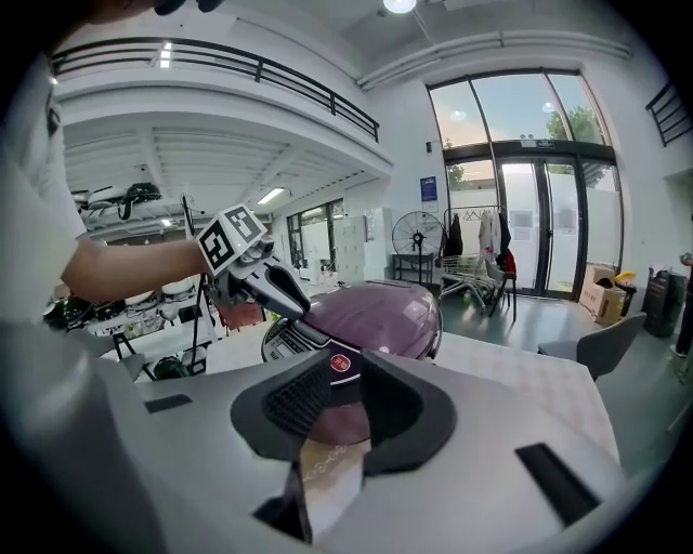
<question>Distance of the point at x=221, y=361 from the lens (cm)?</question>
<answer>Looks like 43.4 centimeters.</answer>
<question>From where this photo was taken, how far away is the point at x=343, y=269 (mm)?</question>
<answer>Roughly 3963 millimeters.</answer>
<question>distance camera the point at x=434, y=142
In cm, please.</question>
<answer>Close to 237.0 centimeters.</answer>
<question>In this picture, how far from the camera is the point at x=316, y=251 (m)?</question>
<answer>The point at x=316, y=251 sits about 5.246 meters away.</answer>
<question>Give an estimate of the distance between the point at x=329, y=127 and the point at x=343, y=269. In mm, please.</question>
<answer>About 2903 millimeters.</answer>
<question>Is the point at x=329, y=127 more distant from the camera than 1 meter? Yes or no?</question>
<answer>Yes</answer>
